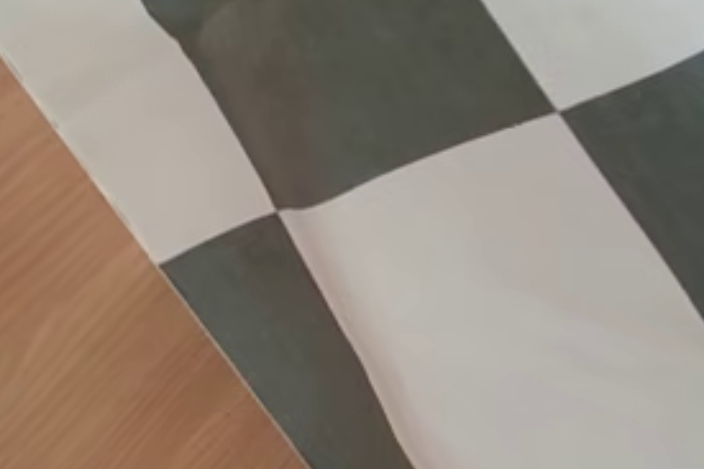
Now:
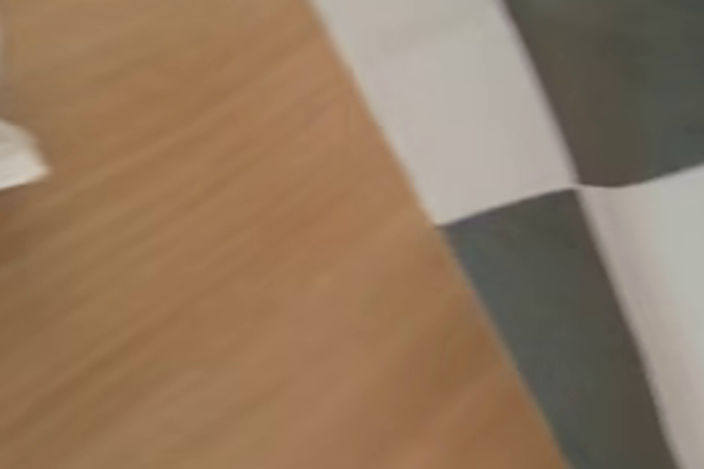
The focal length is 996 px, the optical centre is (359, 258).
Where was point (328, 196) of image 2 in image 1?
[38, 248]
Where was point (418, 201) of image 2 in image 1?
[135, 242]
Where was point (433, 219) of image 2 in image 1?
[153, 258]
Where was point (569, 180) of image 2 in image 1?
[270, 206]
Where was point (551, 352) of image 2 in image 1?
[282, 371]
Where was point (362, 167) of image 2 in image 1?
[71, 216]
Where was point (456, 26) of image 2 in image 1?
[141, 70]
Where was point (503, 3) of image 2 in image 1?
[178, 44]
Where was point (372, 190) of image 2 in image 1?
[85, 237]
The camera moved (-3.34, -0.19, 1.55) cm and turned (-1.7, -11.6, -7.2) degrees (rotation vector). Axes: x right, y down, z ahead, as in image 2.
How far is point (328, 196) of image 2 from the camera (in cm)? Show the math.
Match in image 1: (38, 248)
Lens distortion: small
With the camera's turn undone = (38, 248) rotated by (1.7, 11.6, 7.2) degrees = (254, 193)
Disparity in x = 254 - 328 = -74 px
Pixels from centre = 254 - 359 = -105 px
Depth = (focal length * move right - pixels from centre * move ahead) / disparity = (996 * (-3.34) - (-105) * 1.55) / (-74) = (-3326.64 - (-162.75)) / (-74) = -3163.89 / (-74) = 42.8 cm
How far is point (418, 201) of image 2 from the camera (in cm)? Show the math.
Match in image 1: (135, 242)
Lens distortion: small
With the camera's turn undone = (135, 242) rotated by (1.7, 11.6, 7.2) degrees = (345, 198)
Disparity in x = 345 - 418 = -73 px
Pixels from centre = 345 - 359 = -14 px
Depth = (focal length * move right - pixels from centre * move ahead) / disparity = (996 * (-3.34) - (-14) * 1.55) / (-73) = (-3326.64 - (-21.7)) / (-73) = -3304.94 / (-73) = 45.3 cm
